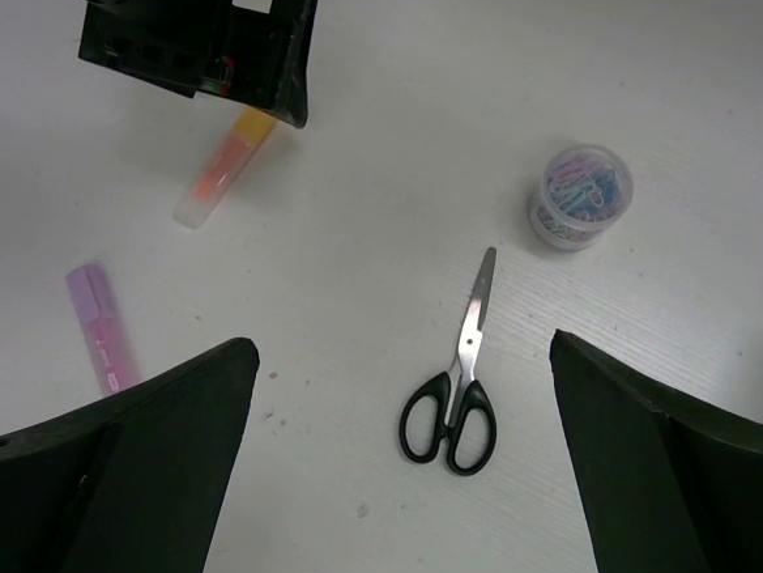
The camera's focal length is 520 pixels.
If the photo were rotated 90 degrees clockwise, which would be further left: the black-handled scissors or the purple highlighter seen at (88, 285)?
The black-handled scissors
Bucketing x into two bins where bin 0 is the right half, which does the purple highlighter seen at (88, 285) fall in, column 1 or column 0?
Column 1
Relative to the gripper in the camera image, which side does the orange highlighter seen at (254, 124) leave unoccupied, left or right?
Right
With the camera looking straight north, which compass direction, east or west, leads from the black-handled scissors toward the orange highlighter seen at (254, 124)?
West
Which direction, left or right, in the image should the purple highlighter seen at (88, 285) be carried to place it onto the black-handled scissors?
Right
